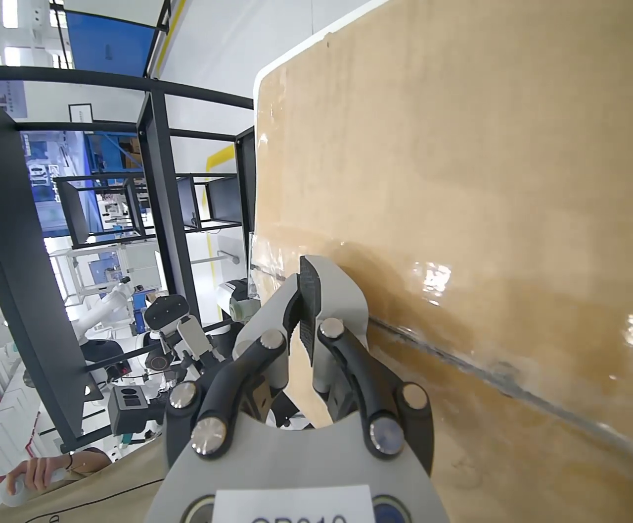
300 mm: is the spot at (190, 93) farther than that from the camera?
yes
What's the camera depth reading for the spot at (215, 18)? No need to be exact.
I'd say 1543 mm.
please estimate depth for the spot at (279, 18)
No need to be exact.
Roughly 1144 mm.
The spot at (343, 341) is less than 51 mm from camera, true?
no
